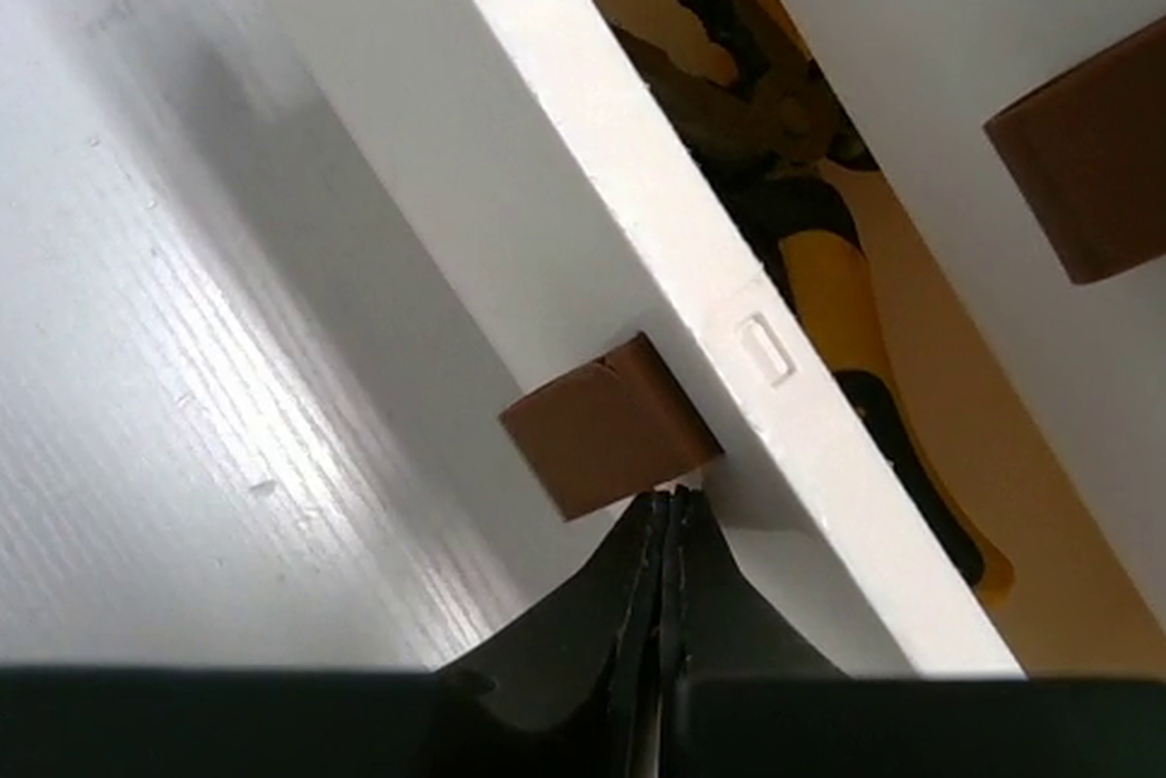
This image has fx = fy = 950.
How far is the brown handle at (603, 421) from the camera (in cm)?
13.6
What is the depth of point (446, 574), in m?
0.24
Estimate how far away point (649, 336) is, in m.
0.12
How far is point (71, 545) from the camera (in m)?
0.21
